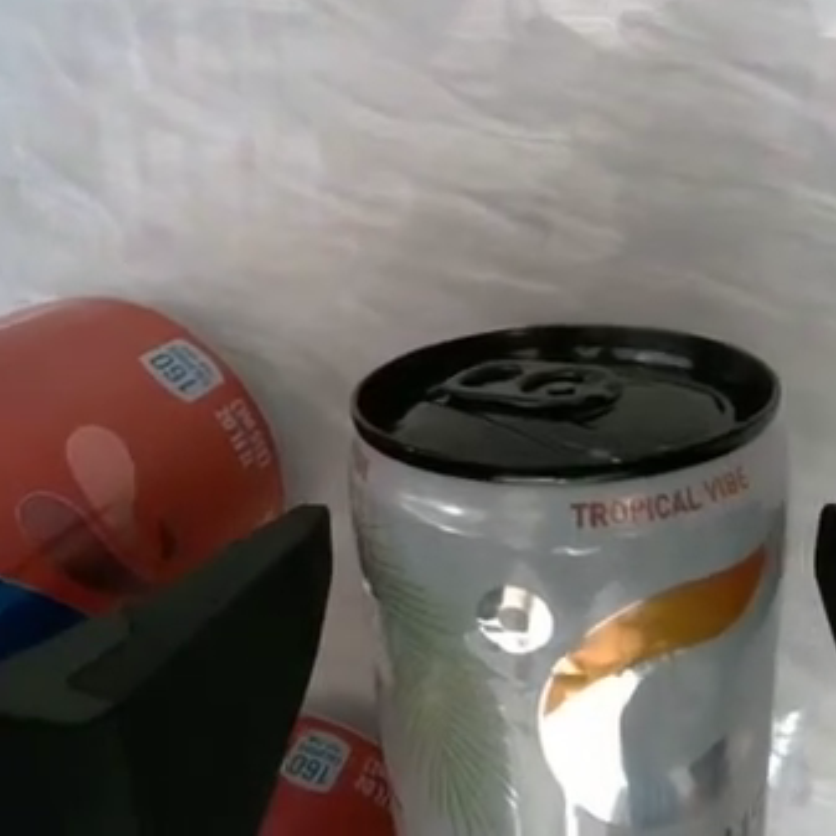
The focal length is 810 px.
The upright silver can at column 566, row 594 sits 2.5 cm from the gripper's fingertips.
